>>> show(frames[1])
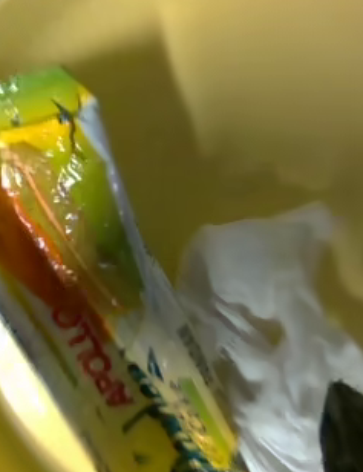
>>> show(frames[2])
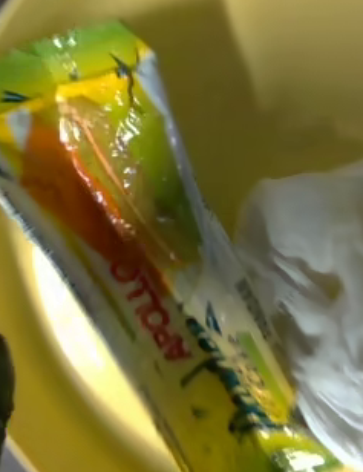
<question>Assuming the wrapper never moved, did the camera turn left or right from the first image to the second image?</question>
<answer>Left.</answer>
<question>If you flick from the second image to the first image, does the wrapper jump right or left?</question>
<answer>Left.</answer>
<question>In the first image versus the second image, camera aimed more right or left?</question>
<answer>Right.</answer>
